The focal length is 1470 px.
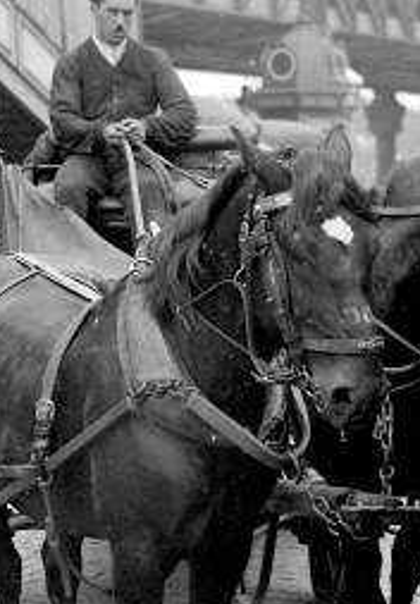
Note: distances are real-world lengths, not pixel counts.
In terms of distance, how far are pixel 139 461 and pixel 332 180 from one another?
44.4 inches

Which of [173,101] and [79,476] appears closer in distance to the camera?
[79,476]

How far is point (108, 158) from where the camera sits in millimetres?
7381

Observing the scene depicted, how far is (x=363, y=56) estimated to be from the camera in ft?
115

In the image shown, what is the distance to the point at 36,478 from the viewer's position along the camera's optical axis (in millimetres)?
5202

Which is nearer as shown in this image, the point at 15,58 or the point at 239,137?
the point at 239,137

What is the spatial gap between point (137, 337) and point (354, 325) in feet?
3.10

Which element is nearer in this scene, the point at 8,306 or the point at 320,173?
the point at 320,173

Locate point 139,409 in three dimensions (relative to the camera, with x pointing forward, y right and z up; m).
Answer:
(4.56, -0.22, -0.33)

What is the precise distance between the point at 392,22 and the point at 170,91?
26718 millimetres

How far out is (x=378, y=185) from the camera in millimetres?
5495

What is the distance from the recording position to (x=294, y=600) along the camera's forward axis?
785cm

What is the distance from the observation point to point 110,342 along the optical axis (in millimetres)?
4957

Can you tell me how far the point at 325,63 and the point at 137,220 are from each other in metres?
10.5

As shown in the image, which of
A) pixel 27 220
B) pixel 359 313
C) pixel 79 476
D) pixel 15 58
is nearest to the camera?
pixel 359 313

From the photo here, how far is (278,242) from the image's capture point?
13.4ft

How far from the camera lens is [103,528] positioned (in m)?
4.95

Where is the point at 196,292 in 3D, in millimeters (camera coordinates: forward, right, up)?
(4475, -39, 28)

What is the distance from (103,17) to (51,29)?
1334 centimetres

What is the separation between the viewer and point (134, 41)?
7514 millimetres

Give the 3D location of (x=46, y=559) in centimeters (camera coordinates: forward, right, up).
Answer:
(626, -70, -110)

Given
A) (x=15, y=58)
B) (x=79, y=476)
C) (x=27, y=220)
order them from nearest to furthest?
1. (x=79, y=476)
2. (x=27, y=220)
3. (x=15, y=58)

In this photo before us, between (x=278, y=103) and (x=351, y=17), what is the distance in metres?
14.5
